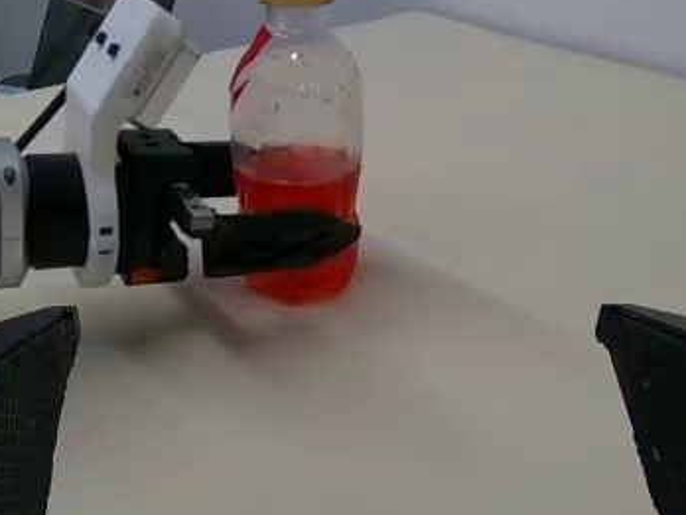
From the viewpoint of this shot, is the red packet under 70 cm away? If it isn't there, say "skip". skip
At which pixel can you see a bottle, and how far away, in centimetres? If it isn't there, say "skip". (294, 137), 33 cm
